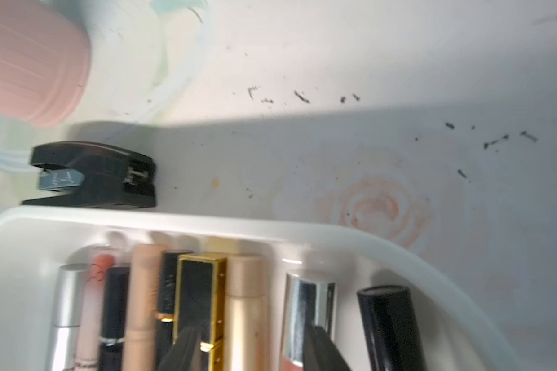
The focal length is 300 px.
Q: Identify whether the gold-and-black square lipstick at pixel (201,272) is left or right of the gripper in the image.
A: left
Q: Is the beige tube at pixel (246,337) on the gripper's line, within 2 cm?
A: nope
Q: How far forward along the approach axis does the beige tube at pixel (246,337) sit relative to the gripper's fingertips? I need it in cm.
A: about 2.4 cm
Q: How far is the black stapler at pixel (100,174) from the end effector fingertips? I need it in cm.
A: about 13.7 cm
Q: I need the approach-axis distance from the fingertips to the gold-and-black square lipstick at pixel (201,272). I need it in cm.
A: about 4.2 cm
